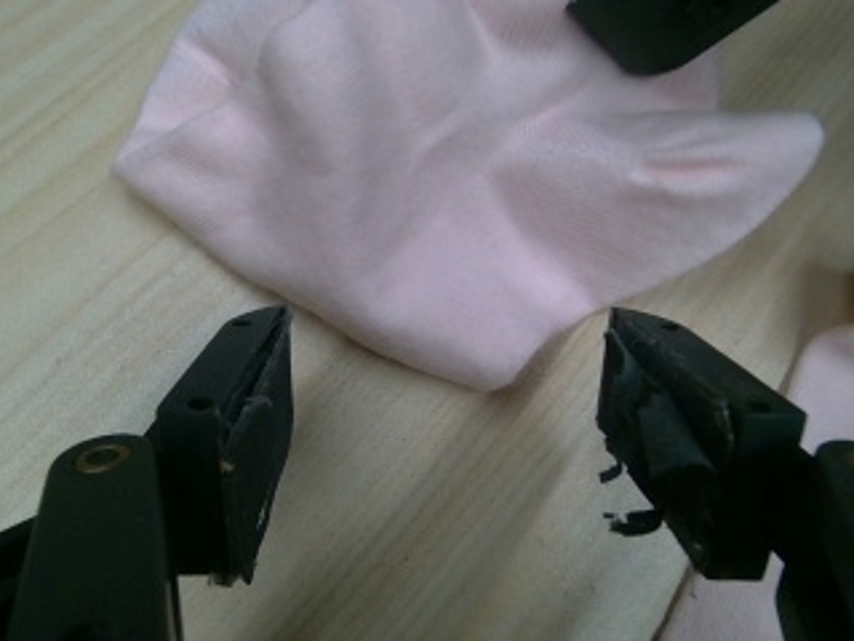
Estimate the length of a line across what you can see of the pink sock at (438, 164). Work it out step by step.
True size ≈ 12.6 cm
Edges: (165, 62), (697, 262)
Size in pixels = √((697 − 165)² + (262 − 62)²) = 568 px
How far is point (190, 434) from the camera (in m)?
0.067
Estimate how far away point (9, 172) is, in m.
0.126
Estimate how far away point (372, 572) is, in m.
0.107
